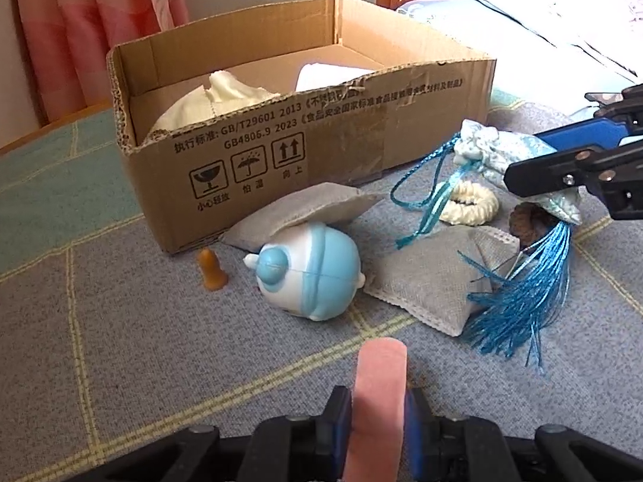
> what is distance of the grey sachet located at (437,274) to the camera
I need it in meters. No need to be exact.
Approx. 0.22 m.
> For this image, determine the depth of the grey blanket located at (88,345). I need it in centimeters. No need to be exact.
Approx. 20 cm.
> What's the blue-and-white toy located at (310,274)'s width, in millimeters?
Approx. 49 mm.
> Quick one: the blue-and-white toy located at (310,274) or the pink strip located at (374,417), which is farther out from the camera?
The blue-and-white toy.
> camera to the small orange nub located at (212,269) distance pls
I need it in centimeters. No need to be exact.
Approx. 22 cm.
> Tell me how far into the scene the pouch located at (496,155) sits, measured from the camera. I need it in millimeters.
Approx. 208 mm.
